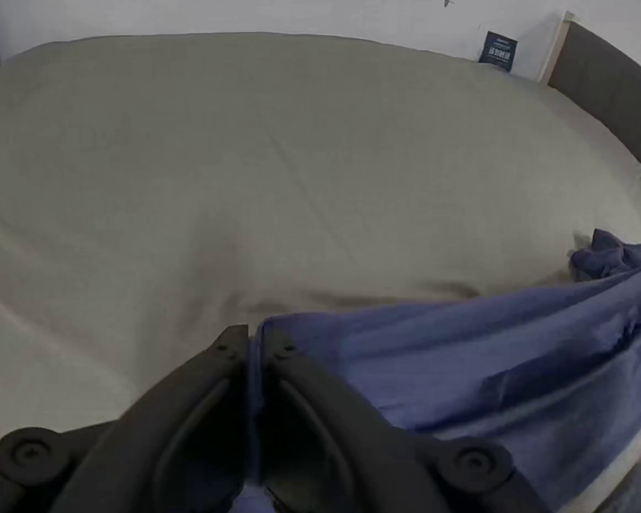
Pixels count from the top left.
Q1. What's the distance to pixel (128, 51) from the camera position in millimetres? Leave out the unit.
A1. 536

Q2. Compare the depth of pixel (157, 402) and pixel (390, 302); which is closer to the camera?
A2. pixel (157, 402)

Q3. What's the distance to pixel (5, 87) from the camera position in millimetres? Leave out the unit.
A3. 377

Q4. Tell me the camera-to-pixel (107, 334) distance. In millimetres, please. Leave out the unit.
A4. 213

